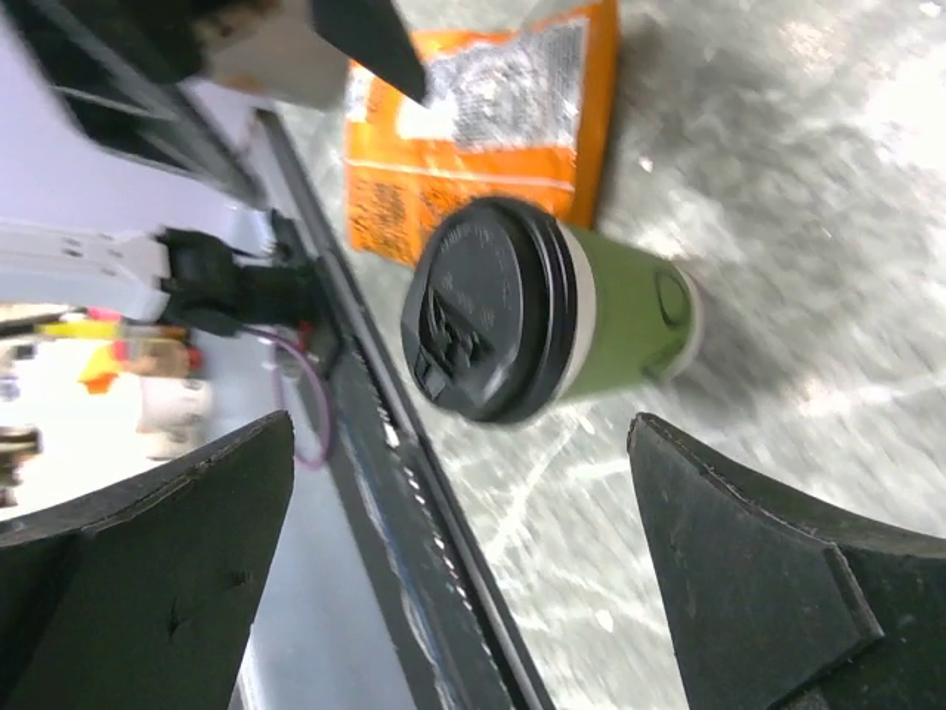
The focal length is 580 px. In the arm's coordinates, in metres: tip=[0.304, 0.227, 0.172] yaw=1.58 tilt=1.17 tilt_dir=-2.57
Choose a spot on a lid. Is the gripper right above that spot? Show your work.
Lid: at (488, 318)
Where the gripper would land: (769, 400)
Gap right in the image ~ -0.041 m
Gap up in the image ~ 0.030 m
Image right, in the arm's axes = (cos(yaw), sin(yaw)) = (cos(1.58), sin(1.58)) = (-0.009, 1.000)
Image up, in the arm's axes = (-sin(yaw), cos(yaw)) = (-1.000, -0.009)
Move = gap right * image right + gap up * image up = -0.041 * (-0.009, 1.000) + 0.030 * (-1.000, -0.009) = (-0.030, -0.041) m
New position = tip + move = (0.304, 0.227) + (-0.030, -0.041) = (0.274, 0.186) m
Length of the move = sqrt((-0.030)**2 + (-0.041)**2) = 0.051 m
Lined up (within 0.02 m)? 0.051 >= 0.02, so no
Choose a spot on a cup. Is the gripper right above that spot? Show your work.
Cup: at (529, 311)
Where the gripper would land: (769, 400)
Gap right in the image ~ -0.018 m
Gap up in the image ~ 0.032 m
Image right, in the arm's axes = (cos(yaw), sin(yaw)) = (cos(1.58), sin(1.58)) = (-0.009, 1.000)
Image up, in the arm's axes = (-sin(yaw), cos(yaw)) = (-1.000, -0.009)
Move = gap right * image right + gap up * image up = -0.018 * (-0.009, 1.000) + 0.032 * (-1.000, -0.009) = (-0.032, -0.018) m
New position = tip + move = (0.304, 0.227) + (-0.032, -0.018) = (0.272, 0.209) m
Length of the move = sqrt((-0.032)**2 + (-0.018)**2) = 0.037 m
Lined up (within 0.02 m)? 0.037 >= 0.02, so no
